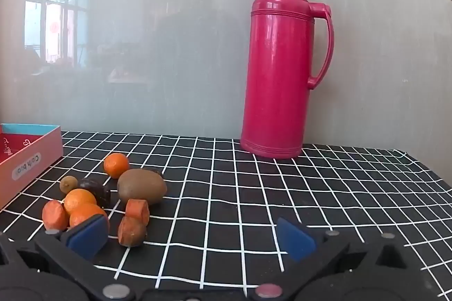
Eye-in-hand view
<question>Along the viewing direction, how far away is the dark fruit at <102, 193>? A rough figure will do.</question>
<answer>Estimated at 0.30m.</answer>
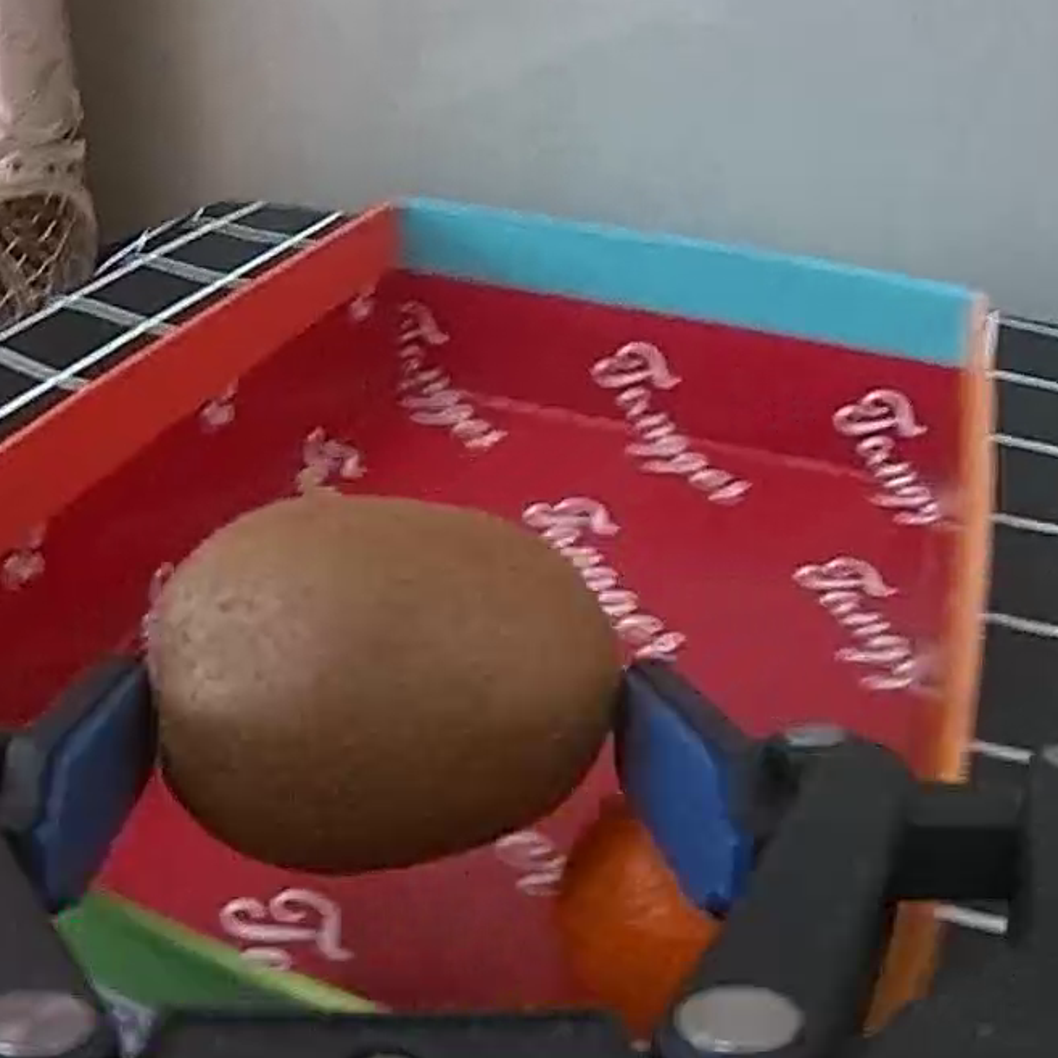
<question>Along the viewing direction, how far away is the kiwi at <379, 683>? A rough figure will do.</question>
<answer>Estimated at 0.11m.</answer>
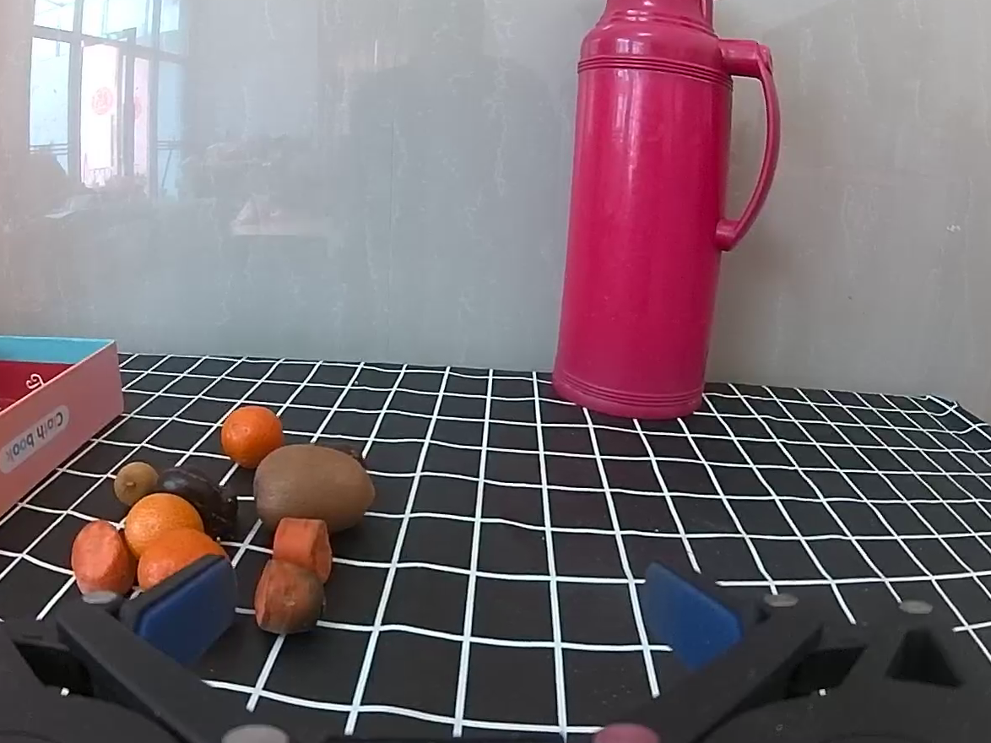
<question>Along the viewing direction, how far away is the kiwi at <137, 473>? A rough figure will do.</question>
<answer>Estimated at 0.33m.</answer>
